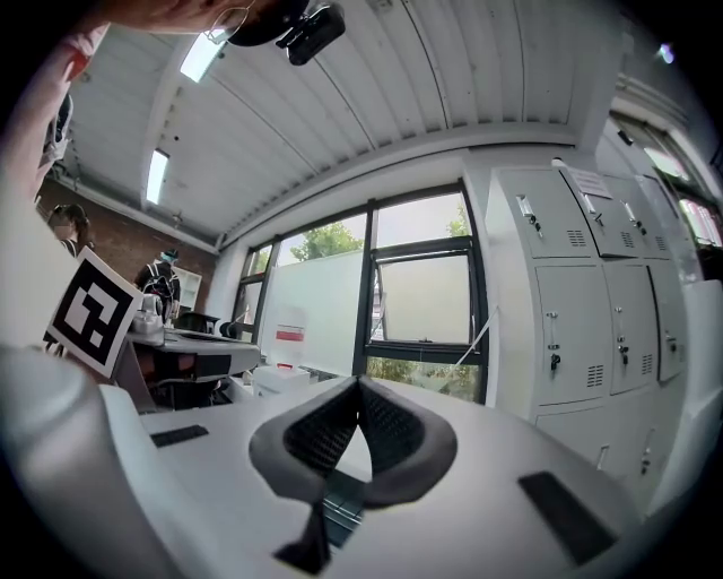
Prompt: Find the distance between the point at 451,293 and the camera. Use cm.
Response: 124.3 cm

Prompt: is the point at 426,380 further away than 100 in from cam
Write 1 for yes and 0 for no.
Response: 0

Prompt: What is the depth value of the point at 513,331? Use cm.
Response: 52.9 cm

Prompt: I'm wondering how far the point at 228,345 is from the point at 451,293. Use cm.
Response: 138.5 cm

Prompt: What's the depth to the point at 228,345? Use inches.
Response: 5.4 in

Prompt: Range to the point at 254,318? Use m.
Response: 2.180 m

